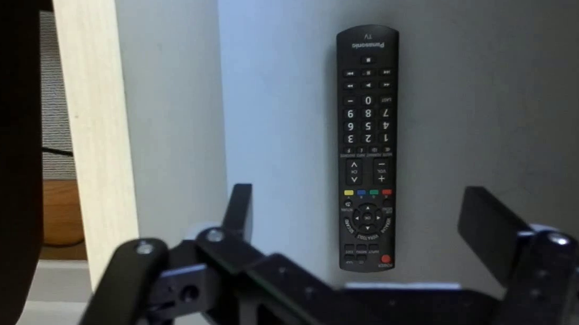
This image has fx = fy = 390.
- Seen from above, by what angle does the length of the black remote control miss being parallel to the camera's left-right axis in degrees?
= 88
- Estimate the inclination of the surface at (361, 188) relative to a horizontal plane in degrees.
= 0
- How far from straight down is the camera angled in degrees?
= 14
